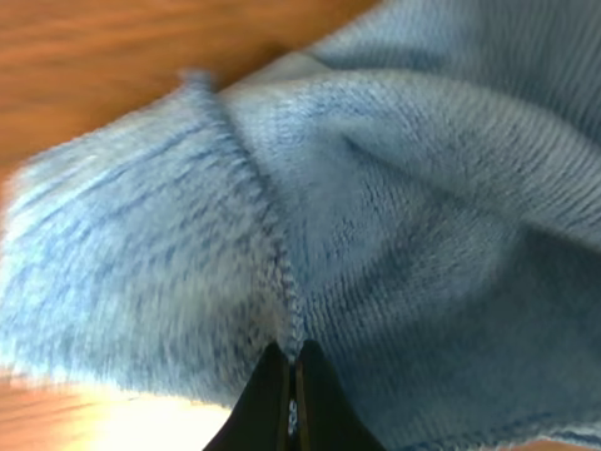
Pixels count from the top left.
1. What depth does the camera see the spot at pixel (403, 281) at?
Around 122 millimetres.
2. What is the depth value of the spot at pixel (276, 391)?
Around 69 millimetres.
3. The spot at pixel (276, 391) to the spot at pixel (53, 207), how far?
Around 94 millimetres.
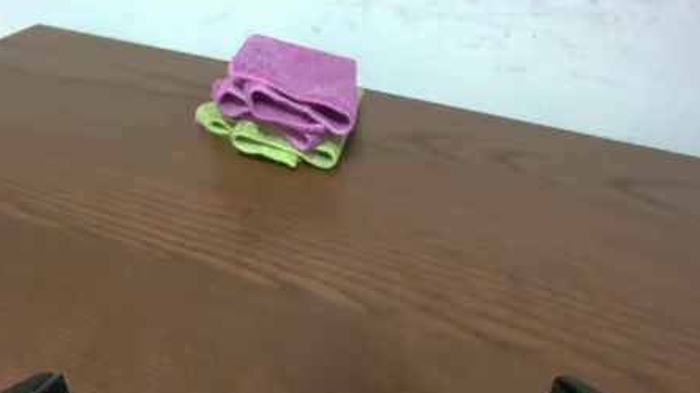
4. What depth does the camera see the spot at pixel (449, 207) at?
Around 440 millimetres.
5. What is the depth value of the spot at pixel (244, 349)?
Around 288 millimetres.
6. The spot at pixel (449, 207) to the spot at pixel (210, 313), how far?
Around 224 millimetres.
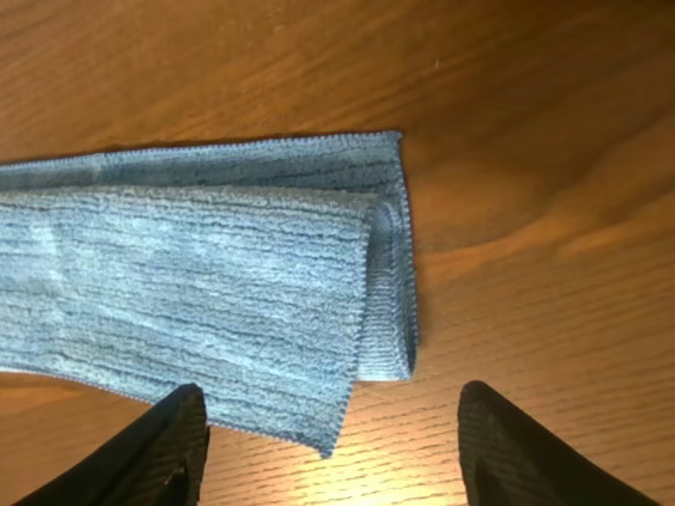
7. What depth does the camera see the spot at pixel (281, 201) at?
Around 172 millimetres.
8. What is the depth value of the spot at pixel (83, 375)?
Around 210 millimetres.
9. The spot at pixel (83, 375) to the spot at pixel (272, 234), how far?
Around 122 millimetres.
